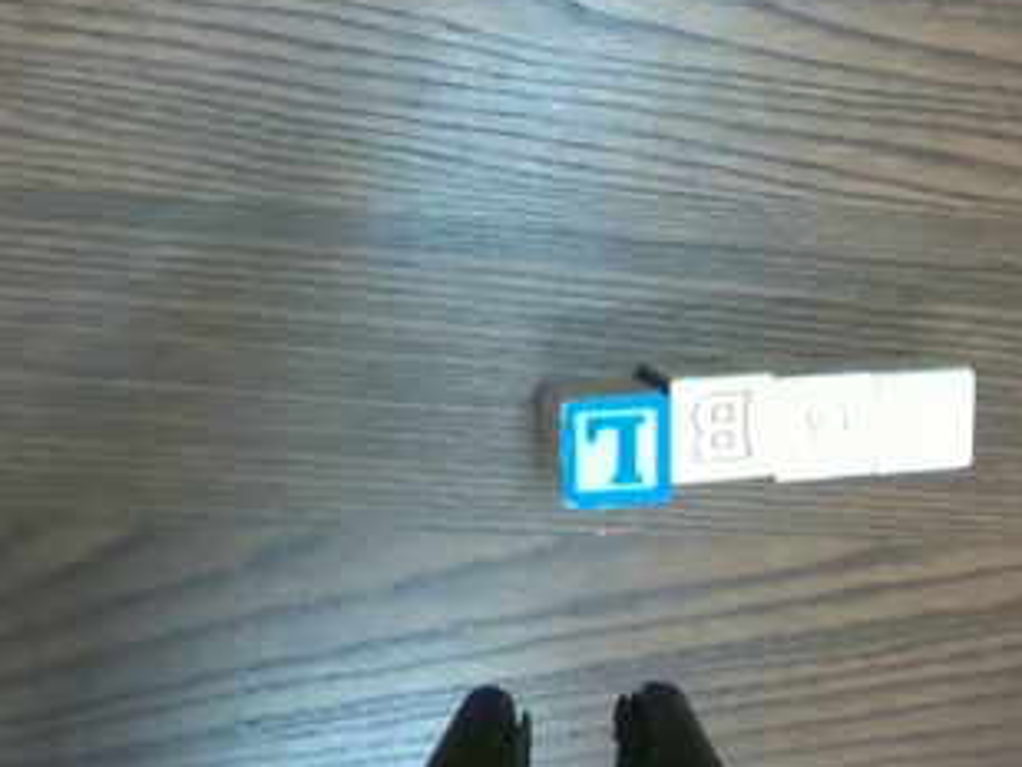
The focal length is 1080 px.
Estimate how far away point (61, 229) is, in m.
0.282
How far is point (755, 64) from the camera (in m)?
0.312
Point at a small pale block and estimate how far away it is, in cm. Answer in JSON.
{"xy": [719, 401], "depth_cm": 29.3}
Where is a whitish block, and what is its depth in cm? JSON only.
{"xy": [924, 398], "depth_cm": 30.4}
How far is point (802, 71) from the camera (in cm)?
31.5
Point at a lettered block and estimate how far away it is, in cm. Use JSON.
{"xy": [606, 428], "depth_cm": 28.7}
